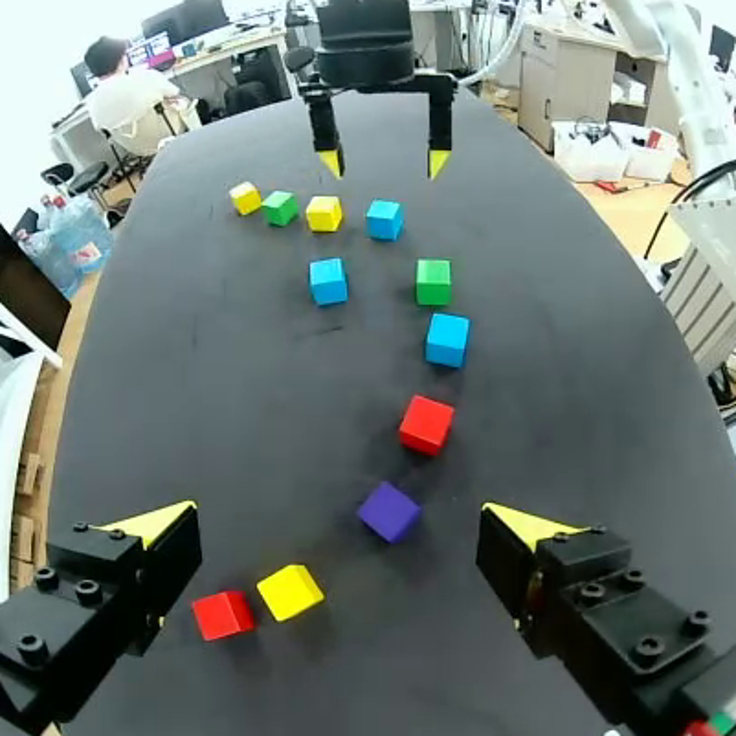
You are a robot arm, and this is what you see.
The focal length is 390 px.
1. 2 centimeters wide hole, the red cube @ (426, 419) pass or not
No.
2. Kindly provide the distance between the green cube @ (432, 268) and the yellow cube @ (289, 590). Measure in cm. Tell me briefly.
They're about 28.4 centimeters apart.
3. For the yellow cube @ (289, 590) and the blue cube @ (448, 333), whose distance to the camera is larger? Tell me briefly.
The blue cube is further away.
